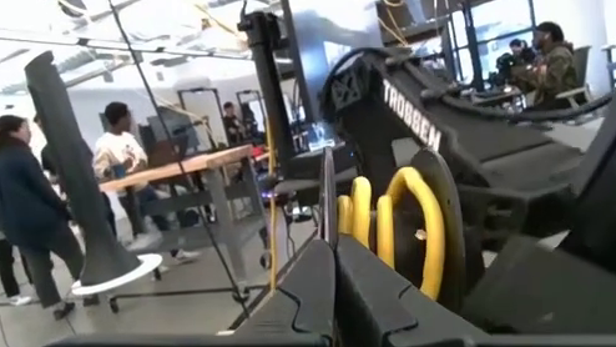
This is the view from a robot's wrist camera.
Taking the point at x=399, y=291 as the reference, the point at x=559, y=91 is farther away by 149.3 inches.
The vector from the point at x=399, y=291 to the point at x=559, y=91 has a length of 178.2 inches.
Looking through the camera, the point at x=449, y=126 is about 11.4 inches away.
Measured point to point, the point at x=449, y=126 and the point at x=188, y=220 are 125.7 inches apart.
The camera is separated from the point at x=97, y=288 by 62.5 inches.
